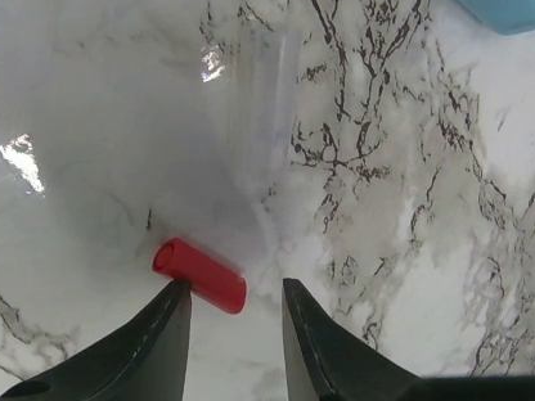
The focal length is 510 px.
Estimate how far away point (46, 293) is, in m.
0.149
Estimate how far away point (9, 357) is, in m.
0.158
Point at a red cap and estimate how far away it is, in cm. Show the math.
Location: (178, 260)
Edge pixels: (193, 290), (212, 258)
Apparent span = √((212 - 193)² + (290 - 258)²) = 37 px
Real span ≈ 1.1 cm
Depth = focal length × real span / apparent span = 510 × 1.1 / 37 = 15.2 cm
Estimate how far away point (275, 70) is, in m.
0.133
